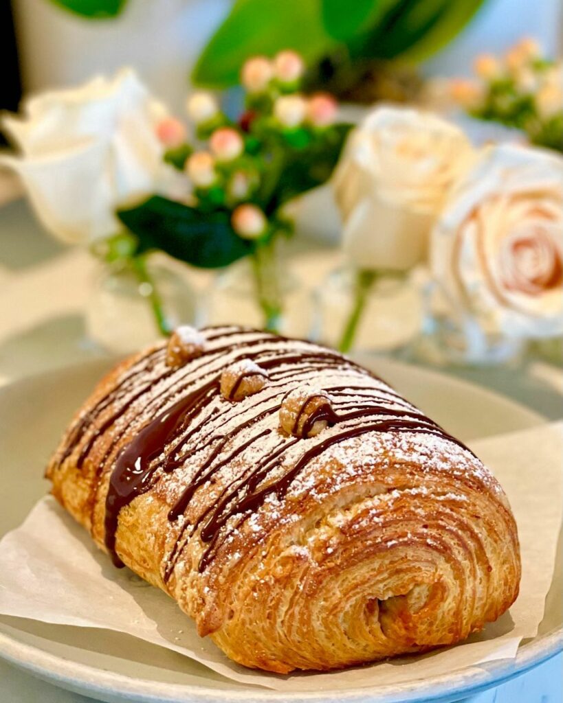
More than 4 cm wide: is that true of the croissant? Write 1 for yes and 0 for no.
1
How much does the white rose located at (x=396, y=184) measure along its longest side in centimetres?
5.8 cm
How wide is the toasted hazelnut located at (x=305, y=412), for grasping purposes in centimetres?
1.3 cm
